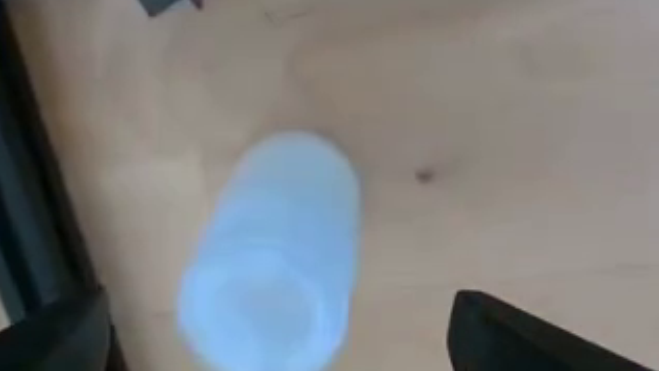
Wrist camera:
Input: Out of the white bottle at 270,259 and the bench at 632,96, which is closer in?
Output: The white bottle
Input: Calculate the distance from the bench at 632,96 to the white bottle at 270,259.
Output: 9.4cm
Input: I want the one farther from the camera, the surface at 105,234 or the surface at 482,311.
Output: The surface at 105,234
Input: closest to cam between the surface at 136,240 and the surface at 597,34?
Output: The surface at 597,34
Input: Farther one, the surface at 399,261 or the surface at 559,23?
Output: The surface at 399,261
